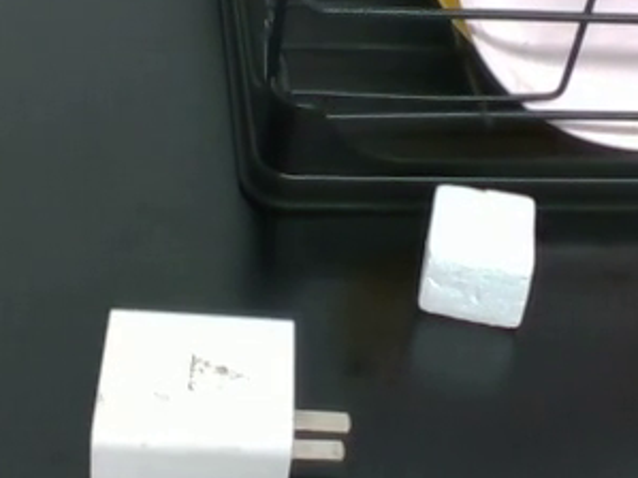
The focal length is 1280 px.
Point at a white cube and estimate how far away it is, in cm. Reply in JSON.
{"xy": [481, 242], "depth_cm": 41.7}
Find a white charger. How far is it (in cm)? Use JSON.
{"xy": [195, 417], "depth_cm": 34.2}
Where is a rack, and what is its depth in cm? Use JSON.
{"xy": [365, 103], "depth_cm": 48.9}
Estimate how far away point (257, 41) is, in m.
0.498
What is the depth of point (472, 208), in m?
0.428
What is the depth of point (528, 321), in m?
0.428
